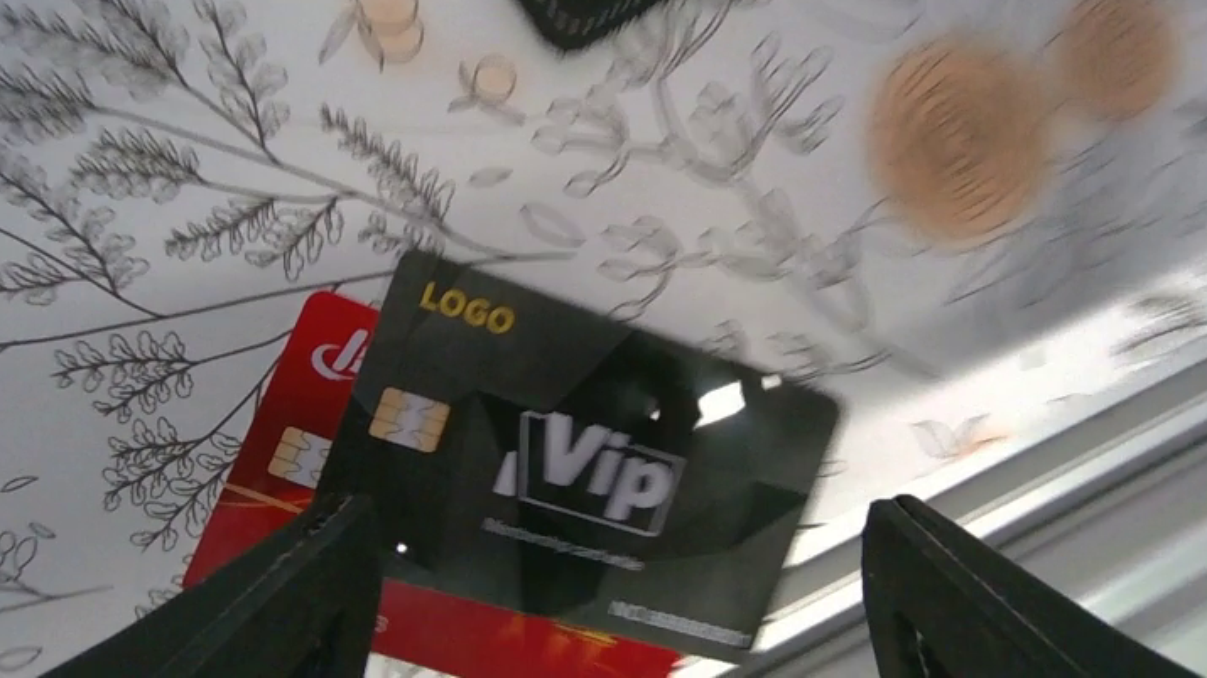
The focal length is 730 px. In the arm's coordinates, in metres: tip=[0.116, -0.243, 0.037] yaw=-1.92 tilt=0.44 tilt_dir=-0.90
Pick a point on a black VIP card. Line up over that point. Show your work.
Black VIP card: pixel (584, 462)
Where the gripper would land: (579, 458)
Gap right in the image: about 0.002 m
Gap up in the image: about -0.002 m
Image right, in the arm's axes = (cos(yaw), sin(yaw)) = (cos(-1.92), sin(-1.92)) = (-0.342, -0.940)
Image up, in the arm's axes = (-sin(yaw), cos(yaw)) = (0.940, -0.342)
Move = gap right * image right + gap up * image up = 0.002 * (-0.342, -0.940) + (-0.002) * (0.940, -0.342) = (-0.003, -0.001) m
New position = tip + move = (0.116, -0.243) + (-0.003, -0.001) = (0.113, -0.244) m
Length of the move = sqrt((-0.003)^2 + (-0.001)^2) = 0.003 m
Lined up already (within 0.02 m)? 0.003 < 0.02, so yes
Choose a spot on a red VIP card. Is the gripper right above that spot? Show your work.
Red VIP card: pixel (505, 645)
Where the gripper would land: (579, 458)
Gap right in the image: about -0.014 m
Gap up in the image: about -0.033 m
Image right, in the arm's axes = (cos(yaw), sin(yaw)) = (cos(-1.92), sin(-1.92)) = (-0.342, -0.940)
Image up, in the arm's axes = (-sin(yaw), cos(yaw)) = (0.940, -0.342)
Move = gap right * image right + gap up * image up = -0.014 * (-0.342, -0.940) + (-0.033) * (0.940, -0.342) = (-0.026, 0.024) m
New position = tip + move = (0.116, -0.243) + (-0.026, 0.024) = (0.090, -0.219) m
Length of the move = sqrt((-0.026)^2 + 0.024^2) = 0.035 m
Lined up (within 0.02 m)? 0.035 >= 0.02, so no
